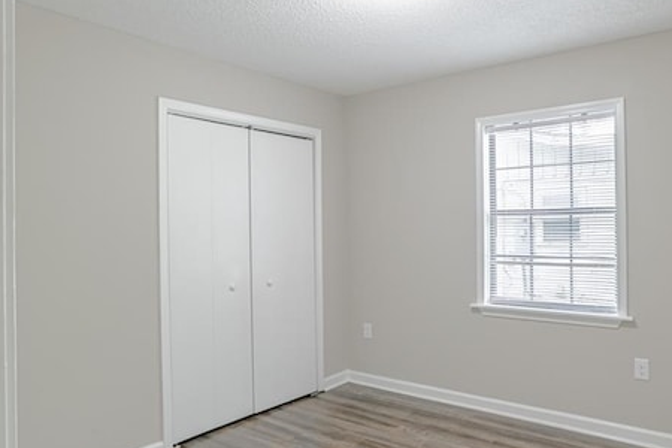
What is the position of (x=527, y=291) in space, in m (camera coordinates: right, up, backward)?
(1.36, -0.48, -3.52)

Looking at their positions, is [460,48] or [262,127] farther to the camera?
[262,127]

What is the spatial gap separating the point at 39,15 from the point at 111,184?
0.91m

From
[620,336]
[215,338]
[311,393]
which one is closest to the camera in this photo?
[620,336]

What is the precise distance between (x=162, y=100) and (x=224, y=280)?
1.24 metres

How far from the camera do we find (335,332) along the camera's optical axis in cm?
449

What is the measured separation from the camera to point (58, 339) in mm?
2854

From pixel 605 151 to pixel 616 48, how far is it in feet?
2.11

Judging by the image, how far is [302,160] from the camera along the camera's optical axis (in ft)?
14.0

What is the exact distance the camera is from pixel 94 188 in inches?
119

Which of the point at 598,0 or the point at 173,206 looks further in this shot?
the point at 173,206

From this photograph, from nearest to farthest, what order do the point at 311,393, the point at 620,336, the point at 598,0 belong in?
the point at 598,0
the point at 620,336
the point at 311,393

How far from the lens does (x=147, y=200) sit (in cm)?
324

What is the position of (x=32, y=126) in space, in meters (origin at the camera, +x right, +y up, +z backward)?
(-1.52, 0.49, -2.79)

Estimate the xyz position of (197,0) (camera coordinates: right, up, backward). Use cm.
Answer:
(-69, 113, -271)

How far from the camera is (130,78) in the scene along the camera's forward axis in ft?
10.5

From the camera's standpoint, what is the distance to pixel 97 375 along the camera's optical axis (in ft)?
9.84

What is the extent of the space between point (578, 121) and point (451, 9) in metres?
1.23

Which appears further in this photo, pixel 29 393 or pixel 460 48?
pixel 460 48

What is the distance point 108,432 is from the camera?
3023 mm

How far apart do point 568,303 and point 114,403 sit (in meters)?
2.87

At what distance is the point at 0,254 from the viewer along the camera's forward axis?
42 centimetres

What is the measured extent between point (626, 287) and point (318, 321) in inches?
94.5
